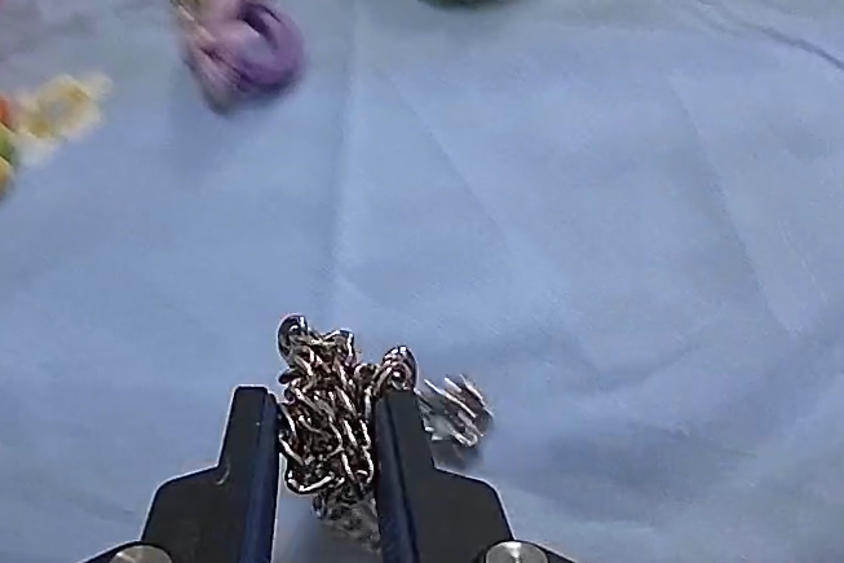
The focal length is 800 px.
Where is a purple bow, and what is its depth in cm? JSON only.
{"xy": [238, 39], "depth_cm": 24.7}
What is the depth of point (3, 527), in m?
0.178
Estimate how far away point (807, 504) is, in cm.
11.9
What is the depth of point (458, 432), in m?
0.157
